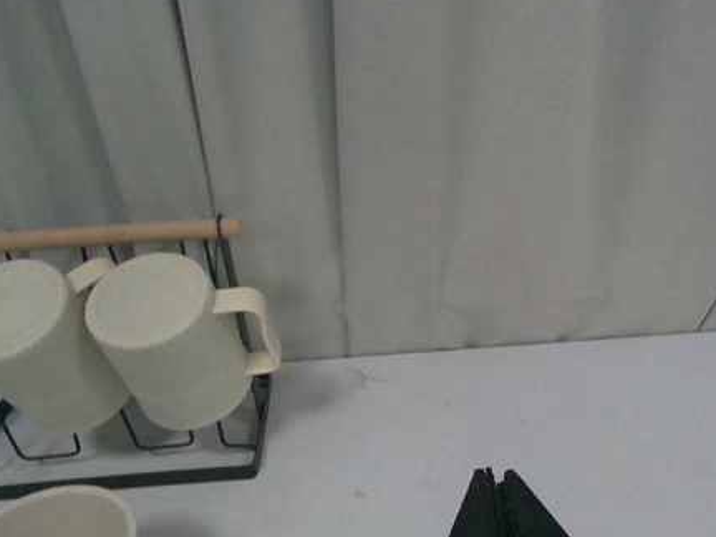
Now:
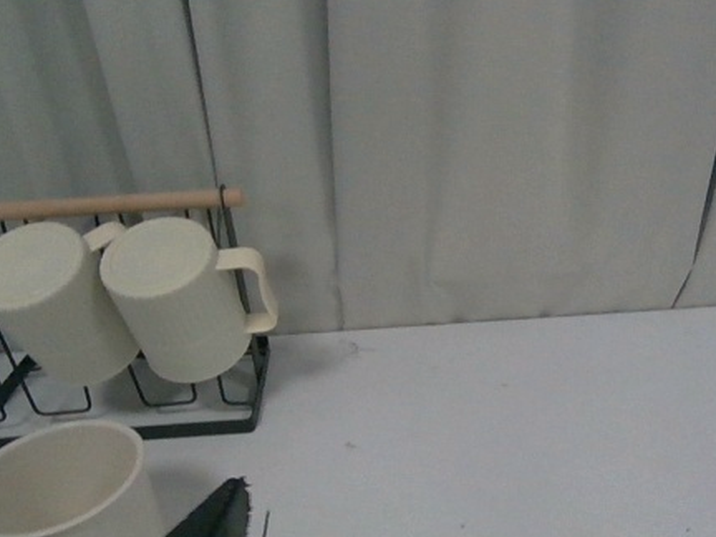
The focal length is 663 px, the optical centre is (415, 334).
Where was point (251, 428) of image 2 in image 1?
[253, 474]
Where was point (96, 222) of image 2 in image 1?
[83, 257]
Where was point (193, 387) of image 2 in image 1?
[190, 432]
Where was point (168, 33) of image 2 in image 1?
[158, 48]
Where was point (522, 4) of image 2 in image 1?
[548, 13]
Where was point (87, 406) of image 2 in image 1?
[75, 450]
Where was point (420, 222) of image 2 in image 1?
[432, 246]
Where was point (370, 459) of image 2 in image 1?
[382, 511]
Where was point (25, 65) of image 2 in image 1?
[0, 83]
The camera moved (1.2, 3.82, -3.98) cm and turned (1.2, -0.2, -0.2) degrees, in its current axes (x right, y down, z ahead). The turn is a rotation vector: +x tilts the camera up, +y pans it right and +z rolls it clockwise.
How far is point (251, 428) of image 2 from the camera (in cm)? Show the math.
In image 1: (253, 474)
Lens distortion: small
With the camera's turn undone = (253, 474) rotated by (-1.2, 0.2, 0.2) degrees = (254, 488)
Disparity in y = 488 - 428 = 60 px
Pixels from centre = 488 - 334 = 154 px
Depth = (focal length * move down - pixels from centre * move ahead) / disparity = (663 * 3.82 - 154 * (-3.98)) / 60 = (2532.66 - (-612.92)) / 60 = 3145.58 / 60 = 52.4 cm
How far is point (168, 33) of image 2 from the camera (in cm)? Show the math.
In image 1: (158, 48)
Lens distortion: small
With the camera's turn undone = (158, 48) rotated by (-1.2, 0.2, 0.2) degrees = (164, 64)
Disparity in y = 64 - 33 = 31 px
Pixels from centre = 64 - 334 = -270 px
Depth = (focal length * move down - pixels from centre * move ahead) / disparity = (663 * 3.82 - (-270) * (-3.98)) / 31 = (2532.66 - 1074.6) / 31 = 1458.06 / 31 = 47.0 cm
